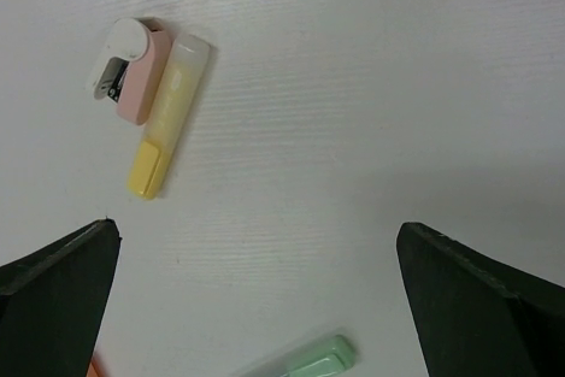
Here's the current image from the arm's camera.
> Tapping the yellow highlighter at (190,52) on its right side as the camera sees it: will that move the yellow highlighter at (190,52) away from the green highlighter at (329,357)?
Yes
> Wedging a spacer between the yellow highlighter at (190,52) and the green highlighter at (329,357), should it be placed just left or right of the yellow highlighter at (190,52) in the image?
Right
